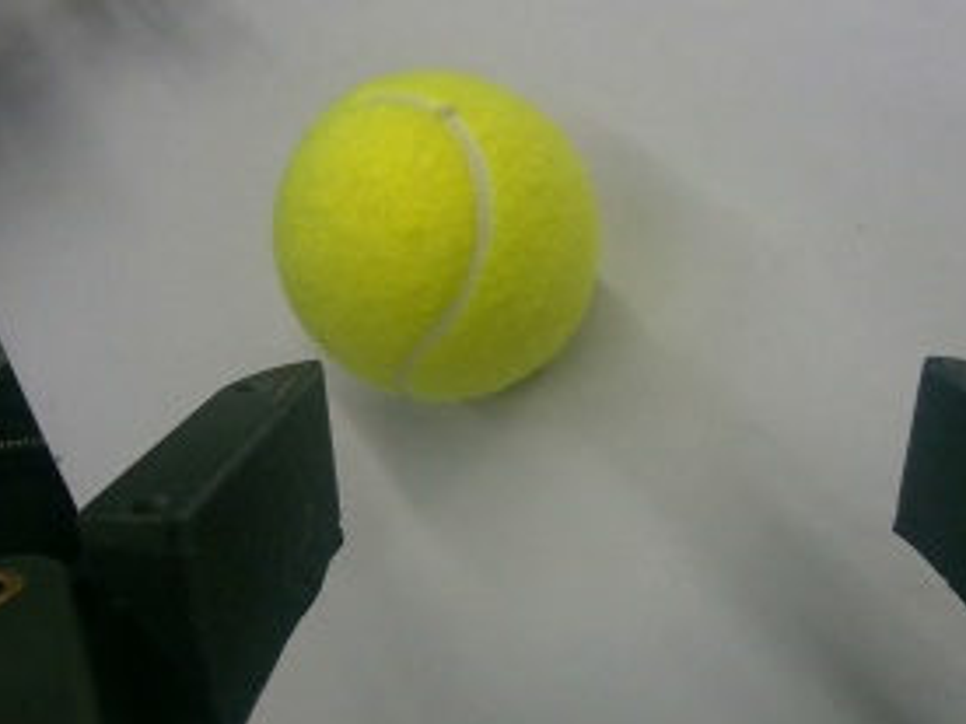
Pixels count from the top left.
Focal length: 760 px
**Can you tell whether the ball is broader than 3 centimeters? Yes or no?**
yes

